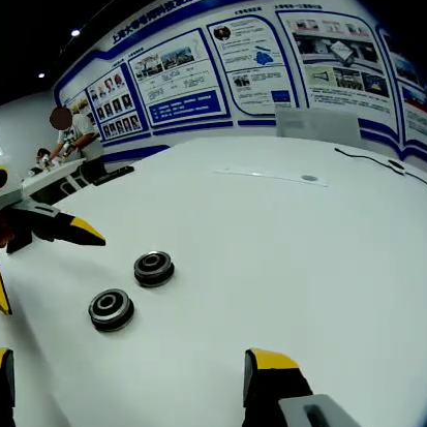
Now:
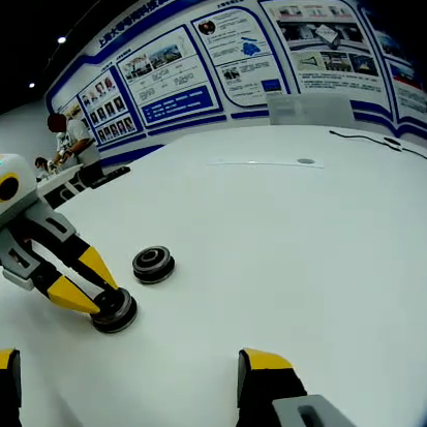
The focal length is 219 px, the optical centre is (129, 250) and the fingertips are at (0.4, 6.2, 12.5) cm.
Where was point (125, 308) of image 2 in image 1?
[124, 309]
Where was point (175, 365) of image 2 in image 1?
[171, 366]
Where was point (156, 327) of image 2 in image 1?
[155, 329]
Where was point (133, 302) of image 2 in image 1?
[132, 304]
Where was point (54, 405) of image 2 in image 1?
[46, 405]
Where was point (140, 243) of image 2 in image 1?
[141, 246]
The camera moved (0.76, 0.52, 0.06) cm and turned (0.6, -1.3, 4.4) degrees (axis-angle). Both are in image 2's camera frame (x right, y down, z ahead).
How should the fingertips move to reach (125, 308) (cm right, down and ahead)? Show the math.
Same point in image 1: (124, 309)
Lens distortion: small
Corrected for the turn = (124, 309) rotated by (-0.6, 1.3, -4.4) degrees = (134, 311)
Shift in x = 134 - 125 = 9 px, too small to triangulate
Depth by eye: about 18.2 cm
Right of the camera = (x - centre x) * depth / focal length = (125 - 129) * 18.2 / 219 = -0.3 cm
Down from the camera = (y - centre y) * depth / focal length = (308 - 250) * 18.2 / 219 = 4.8 cm
Offset = (right, down, depth) - fingertips = (-0.3, 4.8, 18.2) - (0.4, 6.2, 12.5) = (-0.7, -1.4, 5.7) cm
If I closed now, would that point be between the fingertips? no
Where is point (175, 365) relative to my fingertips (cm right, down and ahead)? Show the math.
Same point in image 1: (171, 366)
Lens distortion: too large to triangulate
Depth by eye: about 13.7 cm
Right of the camera: about 3.2 cm
Down from the camera: about 8.1 cm
Offset = (right, down, depth) - fingertips = (3.2, 8.1, 13.7) - (0.4, 6.2, 12.5) = (2.8, 1.9, 1.2) cm
If I closed now, would that point be between the fingertips? no
